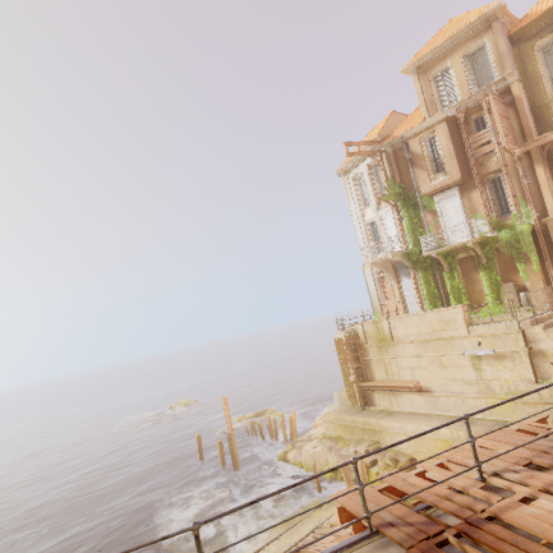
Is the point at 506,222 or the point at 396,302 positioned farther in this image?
the point at 396,302

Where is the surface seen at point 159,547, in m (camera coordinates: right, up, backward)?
(-6.57, -15.19, -22.72)

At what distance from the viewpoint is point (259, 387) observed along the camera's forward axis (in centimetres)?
7379

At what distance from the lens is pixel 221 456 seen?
30.8 meters

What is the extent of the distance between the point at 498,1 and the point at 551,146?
8392 millimetres

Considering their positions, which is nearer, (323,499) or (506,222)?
(323,499)

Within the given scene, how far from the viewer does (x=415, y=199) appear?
28024 mm

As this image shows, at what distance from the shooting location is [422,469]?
684cm

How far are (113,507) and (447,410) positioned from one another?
25289 millimetres

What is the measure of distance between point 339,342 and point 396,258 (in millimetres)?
7191

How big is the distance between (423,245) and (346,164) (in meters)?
10.6

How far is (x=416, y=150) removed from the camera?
27.1 meters

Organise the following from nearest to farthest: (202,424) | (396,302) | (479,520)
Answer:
(479,520) < (396,302) < (202,424)

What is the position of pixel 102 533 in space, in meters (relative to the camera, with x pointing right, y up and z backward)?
(-11.25, -16.67, -26.32)

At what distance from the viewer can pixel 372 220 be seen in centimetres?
3236

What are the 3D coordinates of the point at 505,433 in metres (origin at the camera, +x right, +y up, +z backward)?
(4.20, -2.88, -7.45)

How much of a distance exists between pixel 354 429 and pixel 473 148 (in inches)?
743

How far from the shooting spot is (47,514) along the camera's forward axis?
106ft

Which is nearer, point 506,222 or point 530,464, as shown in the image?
point 530,464

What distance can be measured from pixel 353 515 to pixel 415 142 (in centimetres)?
2567

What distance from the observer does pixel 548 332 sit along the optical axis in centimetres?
1756

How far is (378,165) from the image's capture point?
29.0 metres

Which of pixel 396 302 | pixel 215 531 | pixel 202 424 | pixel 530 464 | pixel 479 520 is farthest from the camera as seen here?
pixel 202 424
